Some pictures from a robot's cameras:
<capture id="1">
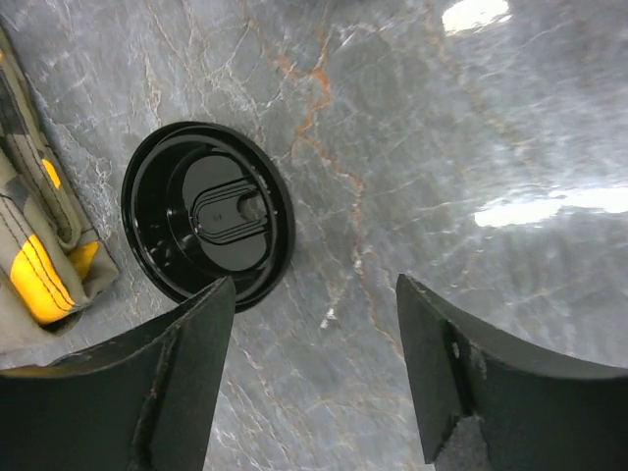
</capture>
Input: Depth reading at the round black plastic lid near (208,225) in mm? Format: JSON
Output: {"answer_mm": 192}
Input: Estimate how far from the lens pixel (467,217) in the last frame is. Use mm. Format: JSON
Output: {"answer_mm": 167}
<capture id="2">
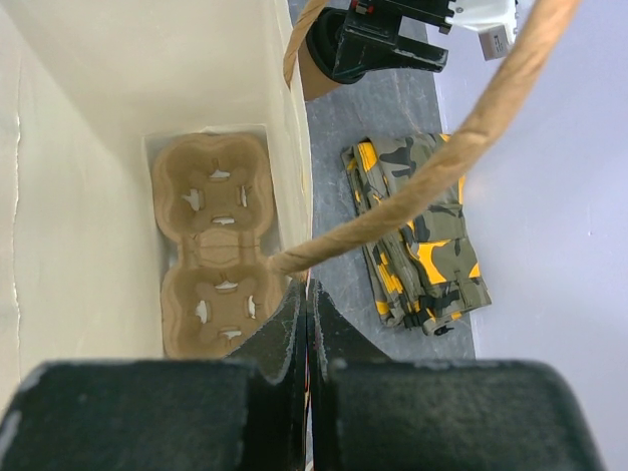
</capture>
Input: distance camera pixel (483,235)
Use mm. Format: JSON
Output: {"answer_mm": 677}
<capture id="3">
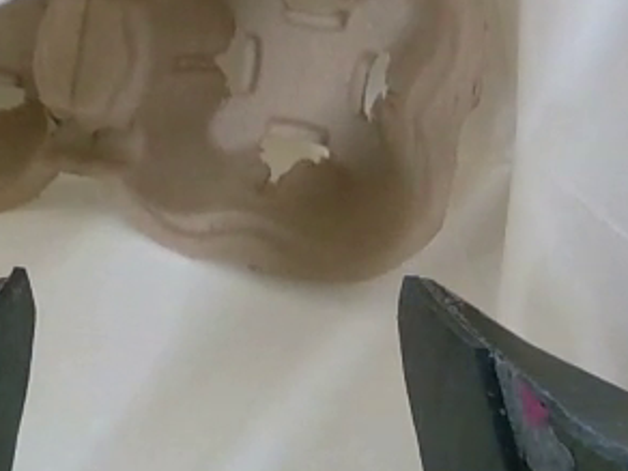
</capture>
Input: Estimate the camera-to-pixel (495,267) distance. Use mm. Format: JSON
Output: {"answer_mm": 334}
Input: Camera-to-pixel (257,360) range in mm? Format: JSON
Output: {"answer_mm": 320}
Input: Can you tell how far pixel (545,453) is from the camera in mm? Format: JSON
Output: {"answer_mm": 88}
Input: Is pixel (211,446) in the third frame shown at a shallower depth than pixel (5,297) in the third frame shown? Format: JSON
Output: {"answer": false}
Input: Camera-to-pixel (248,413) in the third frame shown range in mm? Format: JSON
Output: {"answer_mm": 321}
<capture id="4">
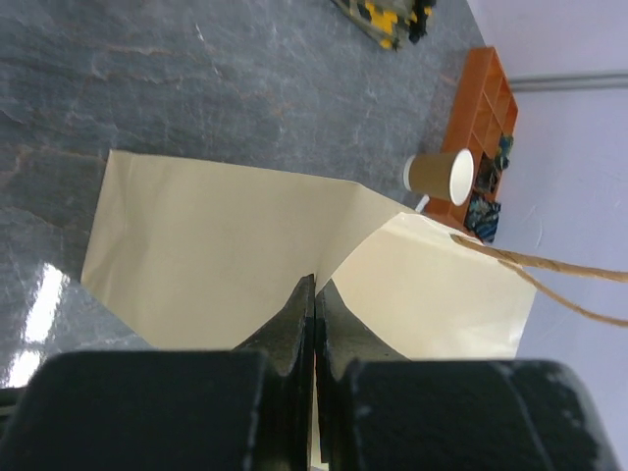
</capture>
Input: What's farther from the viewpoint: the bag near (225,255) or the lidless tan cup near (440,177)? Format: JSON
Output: {"answer": "lidless tan cup"}
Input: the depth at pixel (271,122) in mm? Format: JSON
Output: {"answer_mm": 421}
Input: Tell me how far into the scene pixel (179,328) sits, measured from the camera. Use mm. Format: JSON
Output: {"answer_mm": 203}
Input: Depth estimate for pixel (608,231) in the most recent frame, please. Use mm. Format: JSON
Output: {"answer_mm": 780}
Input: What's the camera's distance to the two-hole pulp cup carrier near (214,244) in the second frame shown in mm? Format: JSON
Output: {"answer_mm": 347}
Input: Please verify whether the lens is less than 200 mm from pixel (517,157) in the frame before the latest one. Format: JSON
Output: {"answer": false}
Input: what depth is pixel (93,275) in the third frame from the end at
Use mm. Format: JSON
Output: {"answer_mm": 253}
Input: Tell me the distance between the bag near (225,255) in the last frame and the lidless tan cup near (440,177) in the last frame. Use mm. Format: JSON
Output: {"answer_mm": 493}
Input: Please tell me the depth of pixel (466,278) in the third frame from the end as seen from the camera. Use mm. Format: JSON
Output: {"answer_mm": 604}
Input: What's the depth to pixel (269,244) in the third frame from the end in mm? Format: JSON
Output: {"answer_mm": 354}
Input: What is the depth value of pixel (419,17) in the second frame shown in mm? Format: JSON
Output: {"answer_mm": 343}
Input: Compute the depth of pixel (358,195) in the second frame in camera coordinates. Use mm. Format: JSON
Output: {"answer_mm": 535}
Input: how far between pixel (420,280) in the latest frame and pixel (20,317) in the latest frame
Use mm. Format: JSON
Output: {"answer_mm": 285}
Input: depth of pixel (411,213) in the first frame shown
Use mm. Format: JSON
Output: {"answer_mm": 173}
